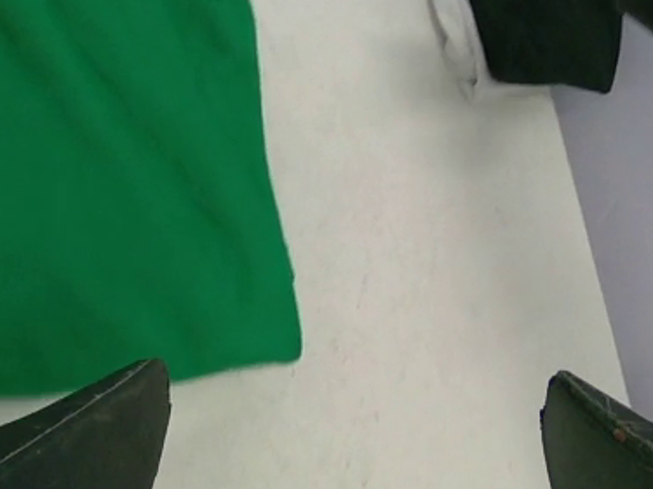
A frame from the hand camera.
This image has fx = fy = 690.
What is the Euclidean distance from the gripper fingertips to the green shirt at (49,202), in cm? 15.3 cm.
